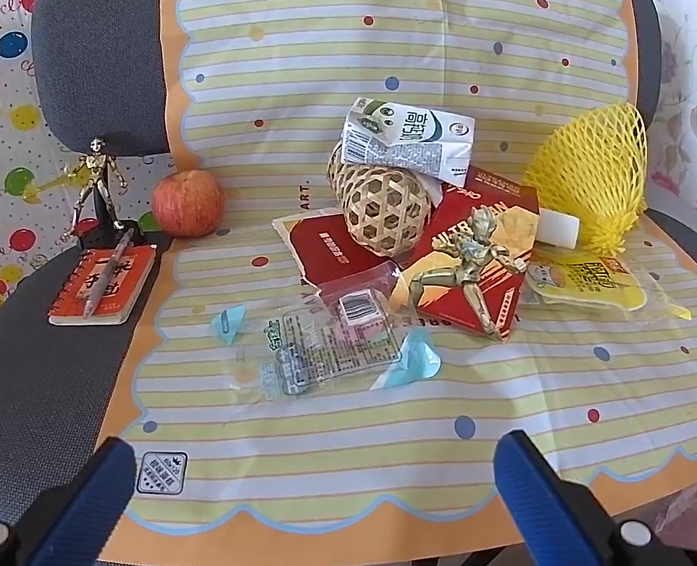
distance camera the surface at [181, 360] 29.8cm
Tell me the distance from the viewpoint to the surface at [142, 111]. 41.4cm
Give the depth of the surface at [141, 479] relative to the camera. 21.9cm
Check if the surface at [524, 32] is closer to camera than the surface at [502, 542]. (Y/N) N
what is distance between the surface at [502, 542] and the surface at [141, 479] 21.3cm
